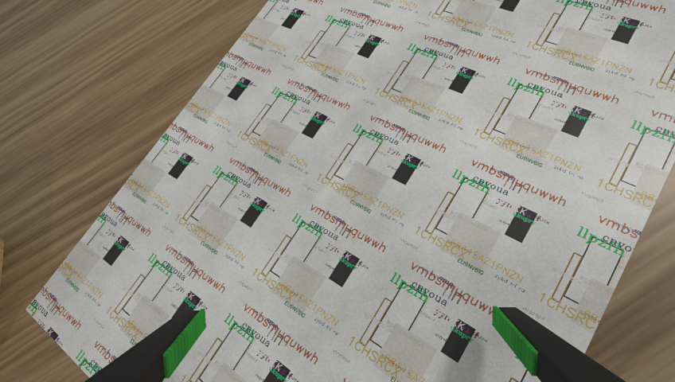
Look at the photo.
the point at (152,305) or the point at (635,156) farther away: The point at (152,305).
the point at (265,18) or the point at (360,165) farther away: The point at (265,18).
the point at (610,249) or the point at (485,146) farther away: The point at (485,146).
the point at (388,130) distance from viewpoint: 18.5cm.
direct distance the point at (152,305)–the point at (360,165): 11.1cm.
straight-line distance the point at (610,249) to the point at (485,146): 5.9cm.
